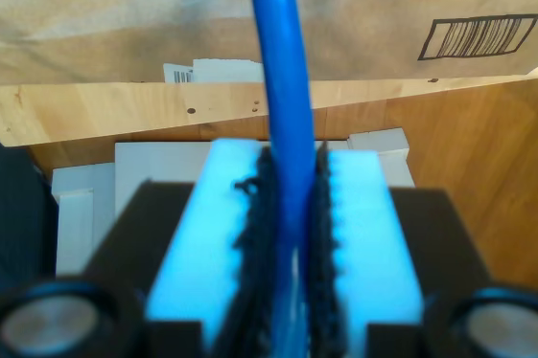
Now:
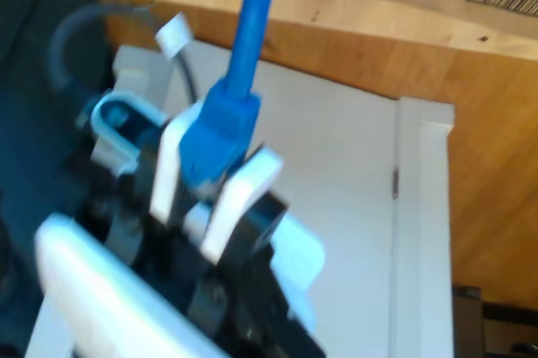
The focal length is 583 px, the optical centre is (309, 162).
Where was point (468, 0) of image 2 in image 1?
[420, 59]
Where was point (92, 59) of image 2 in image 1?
[28, 194]
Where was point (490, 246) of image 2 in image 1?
[477, 248]
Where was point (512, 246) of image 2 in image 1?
[497, 242]
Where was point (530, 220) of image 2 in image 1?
[507, 212]
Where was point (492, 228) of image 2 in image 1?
[473, 231]
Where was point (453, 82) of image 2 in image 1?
[394, 107]
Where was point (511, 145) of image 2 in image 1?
[467, 148]
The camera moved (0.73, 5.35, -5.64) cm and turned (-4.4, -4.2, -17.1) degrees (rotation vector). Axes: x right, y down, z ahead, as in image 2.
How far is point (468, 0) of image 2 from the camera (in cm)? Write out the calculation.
In image 1: (420, 59)
Lens distortion: small
With the camera's turn undone = (420, 59) rotated by (4.4, 4.2, 17.1) degrees = (500, 56)
Parallax in y = 56 - 0 = 56 px
Pixels from centre = 56 - 162 = -106 px
Depth = (focal length × move down - pixels from centre × move ahead) / parallax = (583 × 5.35 - (-106) × (-5.64)) / 56 = (3119.05 - 597.84) / 56 = 2521.21 / 56 = 45.0 cm
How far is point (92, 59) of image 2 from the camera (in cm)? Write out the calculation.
In image 1: (28, 194)
Lens distortion: small
With the camera's turn undone = (28, 194) rotated by (4.4, 4.2, 17.1) degrees = (87, 74)
Parallax in y = 74 - 59 = 15 px
Pixels from centre = 74 - 162 = -88 px
Depth = (focal length × move down - pixels from centre × move ahead) / parallax = (583 × 5.35 - (-88) × (-5.64)) / 15 = (3119.05 - 496.32) / 15 = 2622.73 / 15 = 174.8 cm
